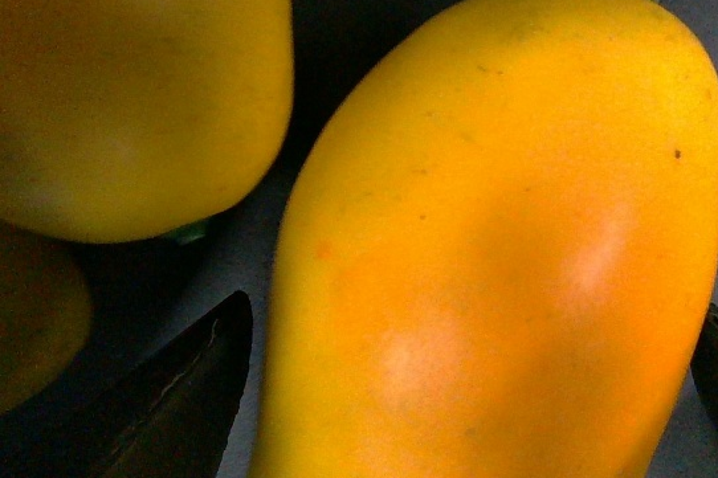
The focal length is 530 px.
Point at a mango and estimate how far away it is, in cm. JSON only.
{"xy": [504, 257], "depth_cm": 5.9}
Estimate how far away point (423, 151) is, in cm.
6.1
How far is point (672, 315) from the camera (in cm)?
6.6
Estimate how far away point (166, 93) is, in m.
0.061
